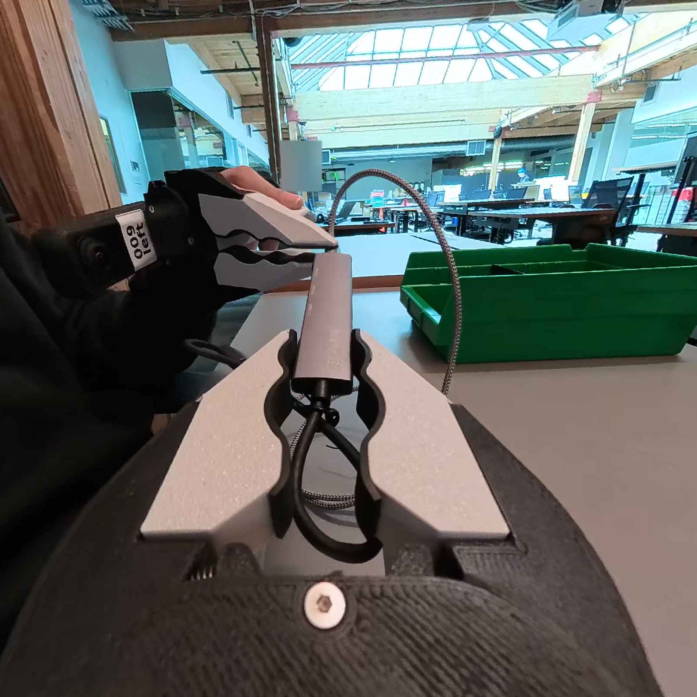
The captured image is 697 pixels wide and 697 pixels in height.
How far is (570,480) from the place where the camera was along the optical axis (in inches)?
9.40

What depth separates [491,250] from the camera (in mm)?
561

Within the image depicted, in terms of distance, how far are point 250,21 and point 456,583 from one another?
5.949 meters

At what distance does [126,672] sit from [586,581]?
0.225 ft

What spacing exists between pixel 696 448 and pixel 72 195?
946mm

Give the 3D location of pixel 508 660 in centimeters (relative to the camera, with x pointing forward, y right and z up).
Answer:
(4.4, 2.0, -4.0)

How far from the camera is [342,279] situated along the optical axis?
173 millimetres

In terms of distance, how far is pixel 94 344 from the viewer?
326 mm

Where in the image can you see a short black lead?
[299,472]

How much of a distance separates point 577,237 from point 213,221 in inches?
157.84

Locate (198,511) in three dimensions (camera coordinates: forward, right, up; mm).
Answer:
(63, -29, -31)

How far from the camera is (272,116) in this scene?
466.8 cm

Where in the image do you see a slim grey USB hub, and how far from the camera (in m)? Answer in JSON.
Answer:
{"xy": [325, 304], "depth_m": 0.153}

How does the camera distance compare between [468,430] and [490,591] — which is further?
[468,430]

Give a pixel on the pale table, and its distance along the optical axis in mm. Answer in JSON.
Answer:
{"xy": [581, 465], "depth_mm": 254}

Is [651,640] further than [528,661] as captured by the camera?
Yes

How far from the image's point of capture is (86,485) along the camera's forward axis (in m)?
0.241

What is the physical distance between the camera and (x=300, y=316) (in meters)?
0.608

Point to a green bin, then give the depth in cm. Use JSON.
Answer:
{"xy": [560, 308], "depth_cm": 38.5}

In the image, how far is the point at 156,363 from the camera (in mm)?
343

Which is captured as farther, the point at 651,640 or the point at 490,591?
the point at 651,640
